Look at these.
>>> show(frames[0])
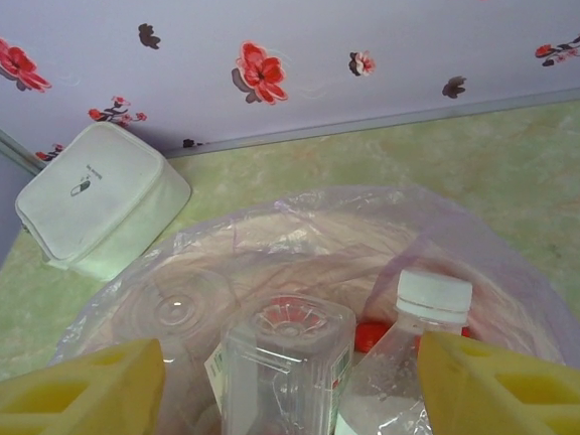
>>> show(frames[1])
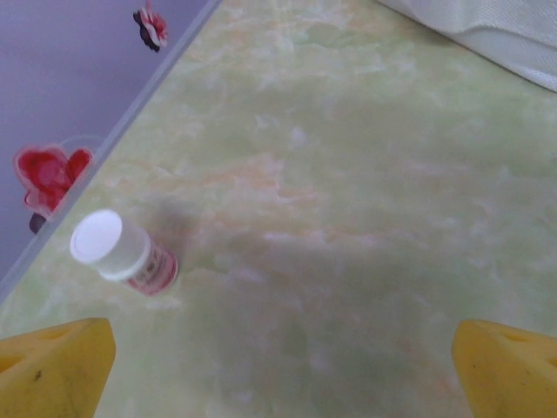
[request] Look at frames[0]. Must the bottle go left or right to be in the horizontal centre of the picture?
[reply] Left.
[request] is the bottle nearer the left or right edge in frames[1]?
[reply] Left.
